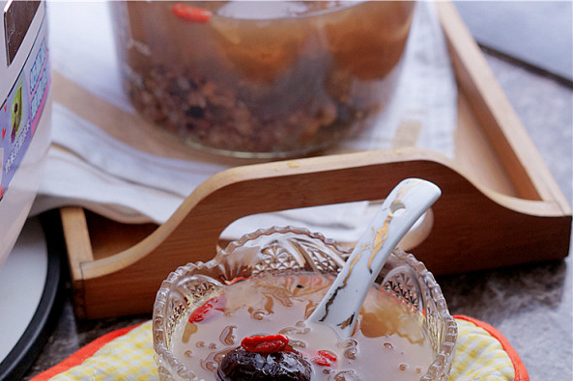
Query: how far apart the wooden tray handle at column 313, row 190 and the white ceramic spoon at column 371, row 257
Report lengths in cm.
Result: 6.9 centimetres
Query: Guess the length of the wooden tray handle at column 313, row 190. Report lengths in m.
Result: 0.246 metres
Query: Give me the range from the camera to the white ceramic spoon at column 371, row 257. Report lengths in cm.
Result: 54.6 centimetres
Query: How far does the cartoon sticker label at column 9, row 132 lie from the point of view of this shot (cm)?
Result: 52.5 centimetres
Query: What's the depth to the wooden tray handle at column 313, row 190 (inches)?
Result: 23.8 inches
